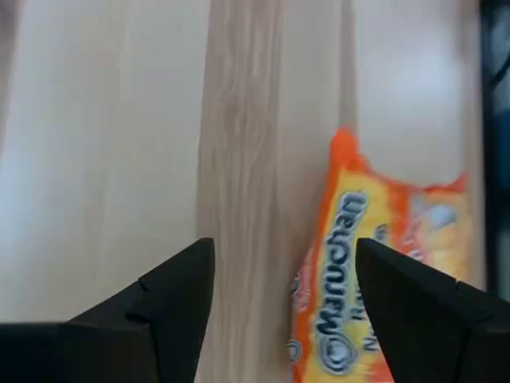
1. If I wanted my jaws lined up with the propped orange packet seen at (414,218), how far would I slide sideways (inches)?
3.1 to the right
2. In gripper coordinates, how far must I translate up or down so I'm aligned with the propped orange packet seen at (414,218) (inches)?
0.9 down
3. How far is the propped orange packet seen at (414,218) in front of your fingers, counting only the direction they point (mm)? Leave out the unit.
79
